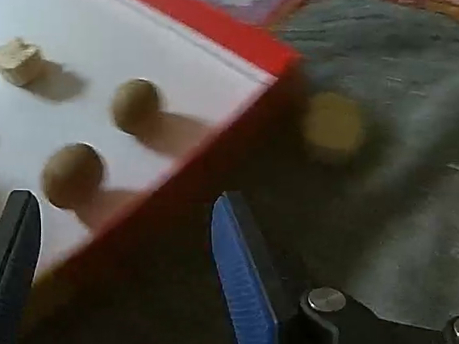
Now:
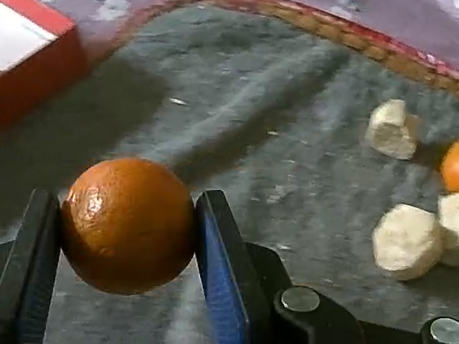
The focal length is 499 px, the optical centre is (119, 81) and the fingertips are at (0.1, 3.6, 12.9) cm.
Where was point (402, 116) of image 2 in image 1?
out of view
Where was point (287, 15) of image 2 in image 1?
[455, 13]
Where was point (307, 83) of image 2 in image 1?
out of view
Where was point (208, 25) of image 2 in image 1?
[370, 21]
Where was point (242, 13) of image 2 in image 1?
[405, 7]
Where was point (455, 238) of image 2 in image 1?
out of view
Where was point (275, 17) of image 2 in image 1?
[442, 14]
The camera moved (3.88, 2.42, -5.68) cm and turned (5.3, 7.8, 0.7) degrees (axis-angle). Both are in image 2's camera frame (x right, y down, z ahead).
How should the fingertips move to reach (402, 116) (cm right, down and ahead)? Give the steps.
Same point in image 1: out of view, so can't triangulate
Depth by eye: about 20.2 cm
Right of the camera: about 13.0 cm
Down from the camera: about 1.6 cm
Offset = (right, down, depth) - fingertips = (13.0, 1.6, 20.2) - (0.1, 3.6, 12.9) = (12.9, -2.0, 7.3) cm
Between the fingers? no
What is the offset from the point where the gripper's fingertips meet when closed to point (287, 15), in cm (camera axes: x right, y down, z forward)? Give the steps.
Same point in image 1: (455, 13)
Lens distortion: too large to triangulate
Depth by eye: about 28.9 cm
Right of the camera: about 10.2 cm
Down from the camera: about -4.0 cm
Offset = (right, down, depth) - fingertips = (10.2, -4.0, 28.9) - (0.1, 3.6, 12.9) = (10.1, -7.6, 16.0) cm
Between the fingers? no
